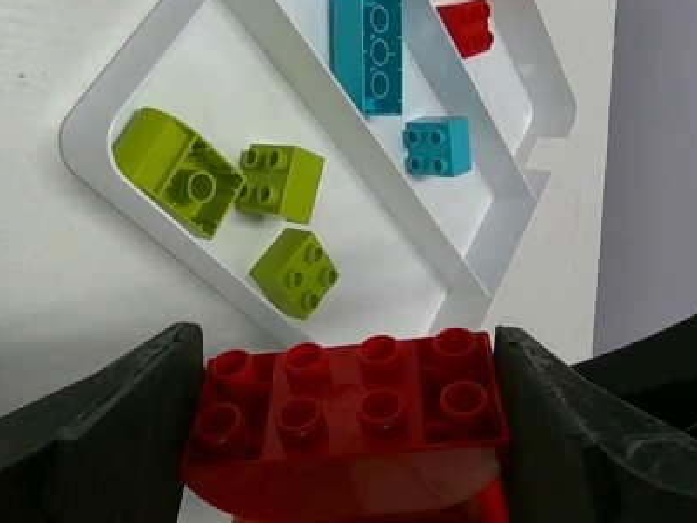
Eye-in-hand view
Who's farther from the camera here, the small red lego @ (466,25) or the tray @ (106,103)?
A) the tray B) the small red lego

B)

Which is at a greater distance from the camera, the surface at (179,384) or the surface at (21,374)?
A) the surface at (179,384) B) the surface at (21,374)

B)

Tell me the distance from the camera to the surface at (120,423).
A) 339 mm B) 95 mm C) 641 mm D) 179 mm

B)

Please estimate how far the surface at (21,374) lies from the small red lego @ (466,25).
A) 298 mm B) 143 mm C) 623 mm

A)

